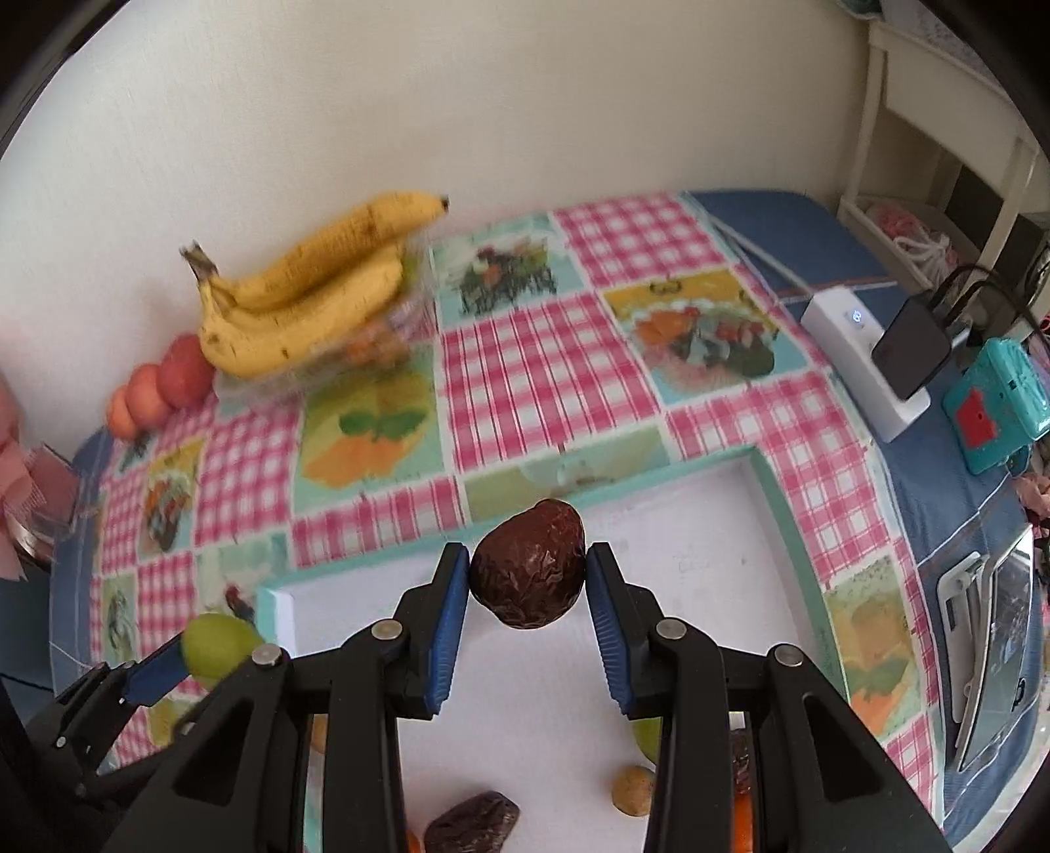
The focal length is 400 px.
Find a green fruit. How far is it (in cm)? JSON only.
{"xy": [647, 729], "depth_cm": 13.9}
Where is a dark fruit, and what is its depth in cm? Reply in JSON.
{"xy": [530, 567], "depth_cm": 11.1}
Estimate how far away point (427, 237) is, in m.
0.349
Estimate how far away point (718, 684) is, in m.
0.057
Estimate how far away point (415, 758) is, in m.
0.167
